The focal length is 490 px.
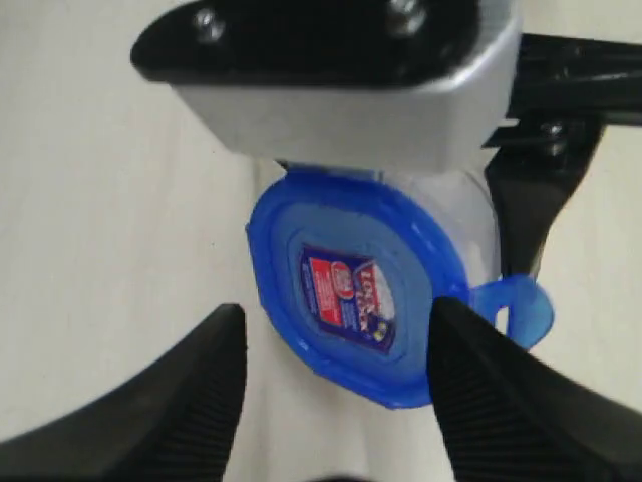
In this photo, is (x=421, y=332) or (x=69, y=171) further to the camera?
(x=69, y=171)

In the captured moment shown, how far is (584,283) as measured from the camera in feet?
0.97

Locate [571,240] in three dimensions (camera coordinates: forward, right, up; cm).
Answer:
(30.6, 15.4, -1.2)

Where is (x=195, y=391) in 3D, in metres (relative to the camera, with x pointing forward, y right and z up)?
(0.079, -0.020, -0.027)

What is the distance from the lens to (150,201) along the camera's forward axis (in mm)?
306

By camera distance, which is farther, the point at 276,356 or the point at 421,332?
the point at 276,356

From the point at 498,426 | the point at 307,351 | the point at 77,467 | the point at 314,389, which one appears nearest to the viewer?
the point at 77,467

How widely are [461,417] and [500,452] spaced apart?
0.065 feet

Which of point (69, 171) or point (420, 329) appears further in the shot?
point (69, 171)

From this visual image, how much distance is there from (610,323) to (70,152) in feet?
1.12

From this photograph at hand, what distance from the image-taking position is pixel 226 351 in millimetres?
98

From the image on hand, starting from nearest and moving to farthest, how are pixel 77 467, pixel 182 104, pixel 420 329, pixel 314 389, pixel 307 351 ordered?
pixel 77 467 < pixel 420 329 < pixel 307 351 < pixel 314 389 < pixel 182 104

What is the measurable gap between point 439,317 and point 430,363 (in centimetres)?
1.6

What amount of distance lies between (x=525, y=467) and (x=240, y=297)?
23.0 centimetres

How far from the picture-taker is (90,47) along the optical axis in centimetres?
35.0

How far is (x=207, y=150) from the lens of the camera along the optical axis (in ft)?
1.06

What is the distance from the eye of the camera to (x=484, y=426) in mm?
85

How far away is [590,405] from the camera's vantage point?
0.07m

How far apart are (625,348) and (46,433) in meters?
0.30

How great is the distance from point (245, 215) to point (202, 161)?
0.158ft

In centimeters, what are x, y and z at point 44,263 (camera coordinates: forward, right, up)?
(28.9, -15.9, -2.4)

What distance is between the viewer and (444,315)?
0.10 m

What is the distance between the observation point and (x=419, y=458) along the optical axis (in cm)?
25.5
